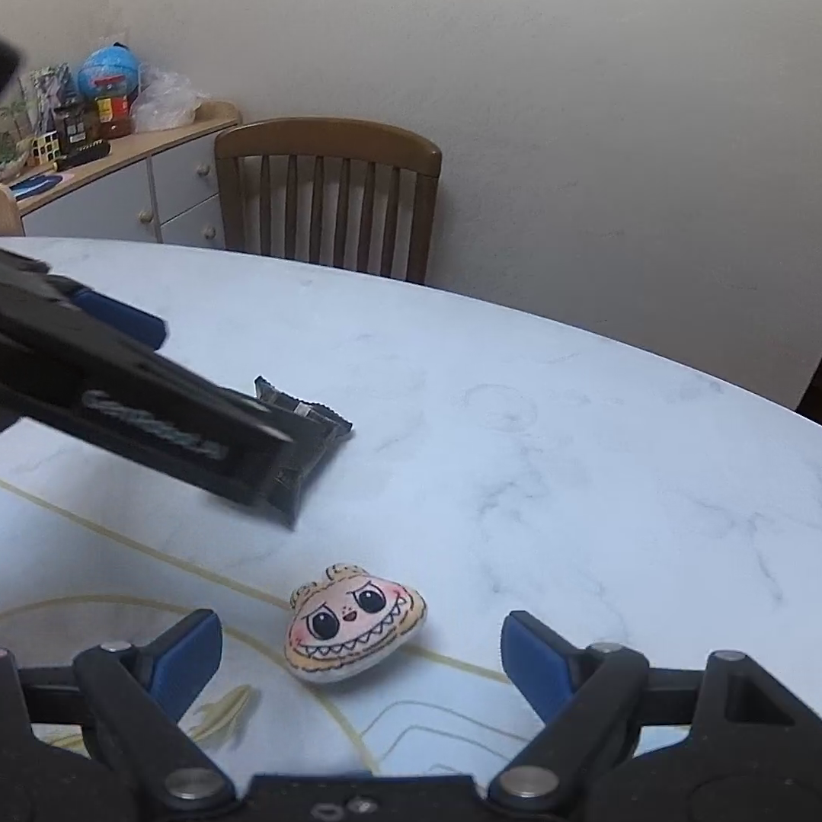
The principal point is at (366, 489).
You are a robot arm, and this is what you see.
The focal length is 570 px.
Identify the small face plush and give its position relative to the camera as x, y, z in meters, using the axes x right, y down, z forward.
(-0.004, 0.047, 0.198)
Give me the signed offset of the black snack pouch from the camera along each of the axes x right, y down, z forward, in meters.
(-0.025, -0.030, 0.285)
